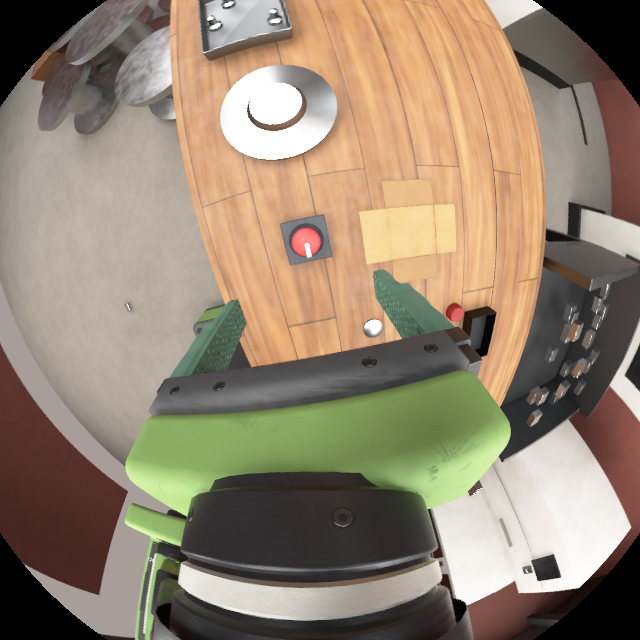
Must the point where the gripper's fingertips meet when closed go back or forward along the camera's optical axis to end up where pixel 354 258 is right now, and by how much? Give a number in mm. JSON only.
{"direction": "forward", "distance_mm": 315}

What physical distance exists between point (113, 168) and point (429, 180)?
6.098ft

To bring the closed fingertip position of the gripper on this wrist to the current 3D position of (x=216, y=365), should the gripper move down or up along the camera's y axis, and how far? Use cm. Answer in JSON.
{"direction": "down", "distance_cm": 4.5}

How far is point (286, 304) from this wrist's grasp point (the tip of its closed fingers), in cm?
36.8

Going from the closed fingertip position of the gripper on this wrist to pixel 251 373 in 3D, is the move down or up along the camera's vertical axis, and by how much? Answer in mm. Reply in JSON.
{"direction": "down", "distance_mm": 36}

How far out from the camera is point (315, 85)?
0.293 metres

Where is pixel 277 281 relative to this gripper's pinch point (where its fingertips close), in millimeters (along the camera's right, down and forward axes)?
(-86, -70, 333)

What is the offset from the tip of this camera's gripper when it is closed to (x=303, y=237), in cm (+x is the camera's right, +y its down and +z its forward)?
(-2.1, -14.3, 24.6)

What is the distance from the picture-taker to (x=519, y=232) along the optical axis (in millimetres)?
463

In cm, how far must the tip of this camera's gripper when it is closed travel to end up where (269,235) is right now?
34.0

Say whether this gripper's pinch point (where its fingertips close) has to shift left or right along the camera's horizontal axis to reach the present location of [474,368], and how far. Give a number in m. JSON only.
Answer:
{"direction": "right", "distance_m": 0.069}

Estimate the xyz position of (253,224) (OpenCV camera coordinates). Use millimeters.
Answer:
(-142, -204, 453)

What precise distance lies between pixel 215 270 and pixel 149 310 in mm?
1363

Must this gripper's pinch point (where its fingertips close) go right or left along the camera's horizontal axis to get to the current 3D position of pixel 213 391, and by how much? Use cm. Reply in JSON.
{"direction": "left", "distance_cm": 2.5}

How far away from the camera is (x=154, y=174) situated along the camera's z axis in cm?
96.8

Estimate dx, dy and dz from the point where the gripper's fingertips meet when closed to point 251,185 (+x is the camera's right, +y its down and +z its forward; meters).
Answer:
(-0.132, -0.262, 0.227)

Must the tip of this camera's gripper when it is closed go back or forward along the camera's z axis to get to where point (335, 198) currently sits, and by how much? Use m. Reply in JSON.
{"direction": "forward", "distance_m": 0.251}

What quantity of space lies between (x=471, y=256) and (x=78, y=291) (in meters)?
2.669

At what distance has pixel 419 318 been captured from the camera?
0.104 metres

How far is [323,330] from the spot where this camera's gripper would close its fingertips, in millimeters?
402
